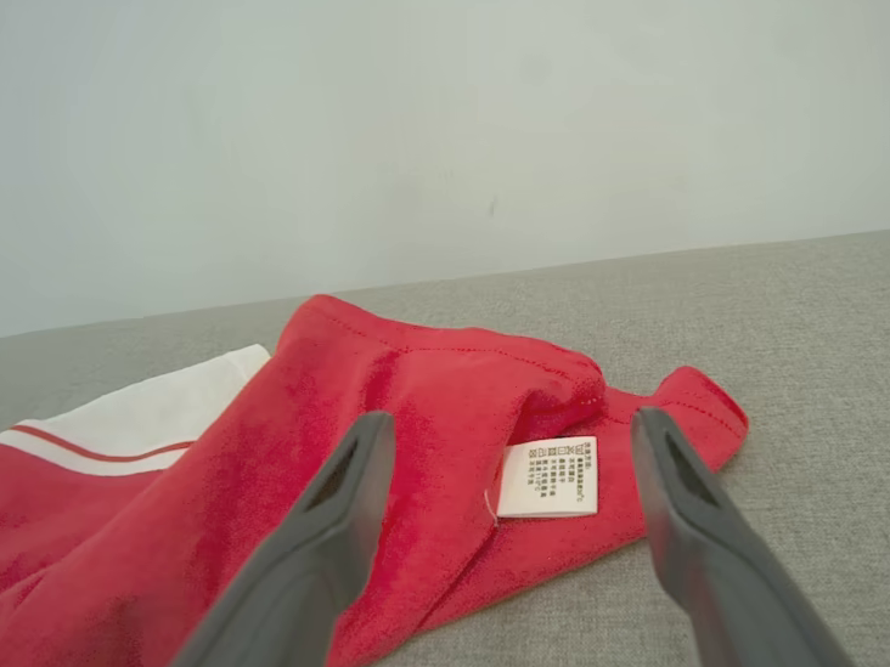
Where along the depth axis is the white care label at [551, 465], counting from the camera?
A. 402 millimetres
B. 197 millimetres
B
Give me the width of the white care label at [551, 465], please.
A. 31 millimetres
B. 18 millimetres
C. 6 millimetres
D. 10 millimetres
A
